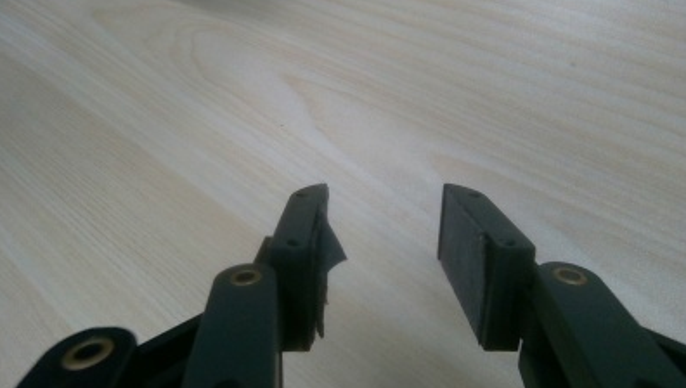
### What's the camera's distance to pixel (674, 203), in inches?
5.1 inches

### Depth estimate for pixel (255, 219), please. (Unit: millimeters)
164 millimeters

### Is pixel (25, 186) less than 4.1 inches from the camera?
no

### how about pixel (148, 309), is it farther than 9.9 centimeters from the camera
yes

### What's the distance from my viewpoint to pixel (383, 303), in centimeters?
14.0 centimeters

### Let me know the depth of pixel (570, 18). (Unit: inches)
6.5 inches

